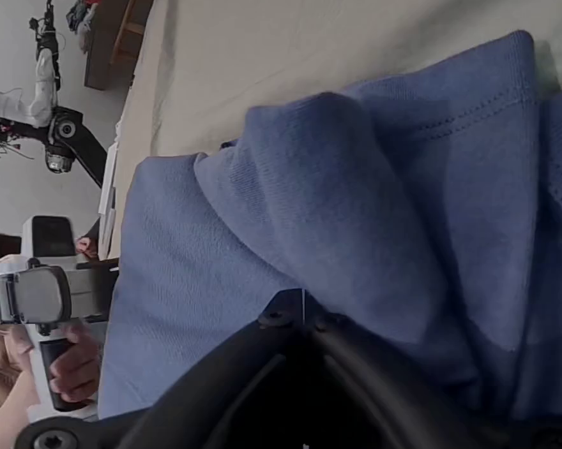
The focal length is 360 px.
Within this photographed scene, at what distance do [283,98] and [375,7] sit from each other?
0.063 m

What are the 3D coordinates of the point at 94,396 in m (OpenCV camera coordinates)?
(-0.176, 0.173, 0.302)

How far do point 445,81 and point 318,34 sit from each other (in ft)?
0.268

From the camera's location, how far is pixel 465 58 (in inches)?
3.10

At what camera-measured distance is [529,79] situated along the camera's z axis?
0.065 m

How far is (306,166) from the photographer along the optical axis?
0.089 metres

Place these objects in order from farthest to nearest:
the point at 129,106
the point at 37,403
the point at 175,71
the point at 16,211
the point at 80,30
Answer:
the point at 16,211 → the point at 80,30 → the point at 129,106 → the point at 175,71 → the point at 37,403

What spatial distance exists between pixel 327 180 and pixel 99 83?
2385mm

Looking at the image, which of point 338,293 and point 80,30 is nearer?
point 338,293

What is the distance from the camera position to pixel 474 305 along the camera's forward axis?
0.258 ft

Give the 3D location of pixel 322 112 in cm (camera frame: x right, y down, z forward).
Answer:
(1.1, -2.9, 8.9)

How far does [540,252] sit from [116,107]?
2.515 meters

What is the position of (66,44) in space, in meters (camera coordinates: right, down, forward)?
(-1.466, -1.108, 1.941)

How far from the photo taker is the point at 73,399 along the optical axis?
0.938 ft

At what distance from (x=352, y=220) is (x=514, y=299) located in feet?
0.139

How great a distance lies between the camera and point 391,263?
8.3 cm

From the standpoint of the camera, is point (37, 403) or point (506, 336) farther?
point (37, 403)

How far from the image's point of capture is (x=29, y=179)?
6.374 ft

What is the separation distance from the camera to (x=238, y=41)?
0.235 meters

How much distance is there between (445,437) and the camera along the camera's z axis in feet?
0.172

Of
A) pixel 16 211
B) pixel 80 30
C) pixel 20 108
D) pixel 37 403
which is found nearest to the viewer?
pixel 37 403

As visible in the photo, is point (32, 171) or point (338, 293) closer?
point (338, 293)

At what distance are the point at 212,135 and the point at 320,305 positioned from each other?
0.173m
